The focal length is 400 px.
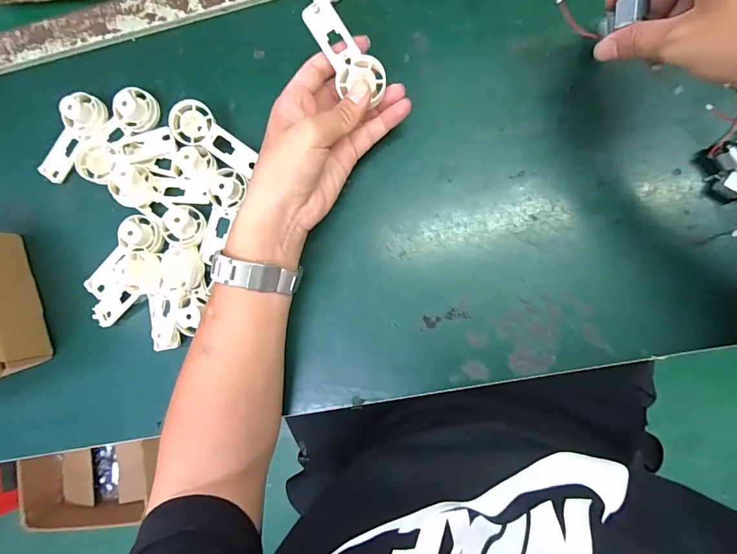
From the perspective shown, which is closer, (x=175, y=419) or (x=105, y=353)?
(x=175, y=419)

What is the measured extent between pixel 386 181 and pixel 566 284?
18.9 centimetres

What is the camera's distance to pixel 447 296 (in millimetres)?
374

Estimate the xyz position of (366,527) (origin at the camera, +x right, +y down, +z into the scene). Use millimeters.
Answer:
(-2, 185, 297)

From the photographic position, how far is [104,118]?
40.3 cm

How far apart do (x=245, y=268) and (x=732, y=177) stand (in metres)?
0.404

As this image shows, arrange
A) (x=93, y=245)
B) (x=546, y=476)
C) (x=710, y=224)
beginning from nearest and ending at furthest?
(x=546, y=476)
(x=710, y=224)
(x=93, y=245)

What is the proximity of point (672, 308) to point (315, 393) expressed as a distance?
33.5cm

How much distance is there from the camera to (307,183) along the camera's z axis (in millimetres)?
302

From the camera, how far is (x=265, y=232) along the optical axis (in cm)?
30.7

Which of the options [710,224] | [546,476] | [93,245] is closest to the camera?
[546,476]

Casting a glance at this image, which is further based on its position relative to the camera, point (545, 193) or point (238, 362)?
point (545, 193)

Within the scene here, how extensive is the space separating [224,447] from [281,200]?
19.9 cm

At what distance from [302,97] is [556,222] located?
0.806 feet

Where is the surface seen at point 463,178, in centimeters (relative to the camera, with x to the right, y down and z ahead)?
(8.8, -9.1, 37.2)

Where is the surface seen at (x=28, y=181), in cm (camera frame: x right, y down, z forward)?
(-34.6, -9.7, 40.9)

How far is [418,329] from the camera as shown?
1.230ft

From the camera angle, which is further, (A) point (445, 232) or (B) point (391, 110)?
(A) point (445, 232)

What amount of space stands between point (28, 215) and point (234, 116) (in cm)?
24.3

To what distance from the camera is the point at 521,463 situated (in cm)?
33.6

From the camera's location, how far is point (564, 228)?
36.4 centimetres

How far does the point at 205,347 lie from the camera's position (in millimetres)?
323

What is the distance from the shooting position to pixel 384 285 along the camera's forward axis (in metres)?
0.377
